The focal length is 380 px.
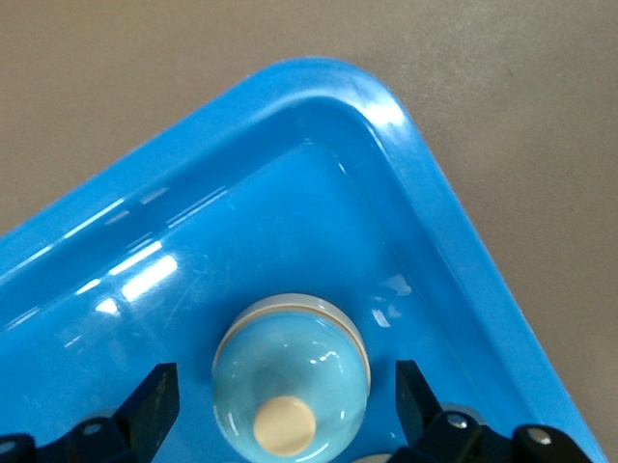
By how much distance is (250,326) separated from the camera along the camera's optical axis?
136 mm

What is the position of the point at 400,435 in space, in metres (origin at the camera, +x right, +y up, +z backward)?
(0.039, -0.089, -0.163)

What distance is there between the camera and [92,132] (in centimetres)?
15.5

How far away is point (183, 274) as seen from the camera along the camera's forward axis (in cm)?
15.7

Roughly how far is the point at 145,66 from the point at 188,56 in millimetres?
18

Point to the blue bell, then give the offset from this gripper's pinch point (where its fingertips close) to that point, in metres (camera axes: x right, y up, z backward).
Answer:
(290, 371), offset (0.004, 0.013, 0.040)

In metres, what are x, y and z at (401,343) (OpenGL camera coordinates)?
(0.038, -0.047, -0.159)

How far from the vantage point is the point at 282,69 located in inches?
4.69

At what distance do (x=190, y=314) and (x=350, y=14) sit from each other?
0.460 feet

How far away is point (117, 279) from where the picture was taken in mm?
157

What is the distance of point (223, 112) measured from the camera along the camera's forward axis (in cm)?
12.0

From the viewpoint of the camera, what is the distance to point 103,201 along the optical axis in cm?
12.3

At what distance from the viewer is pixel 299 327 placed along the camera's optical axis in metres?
0.13

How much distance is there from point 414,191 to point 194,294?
0.10 meters

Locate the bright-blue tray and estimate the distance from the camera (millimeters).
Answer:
(463,260), 126 millimeters

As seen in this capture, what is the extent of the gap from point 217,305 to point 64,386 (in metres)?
0.08
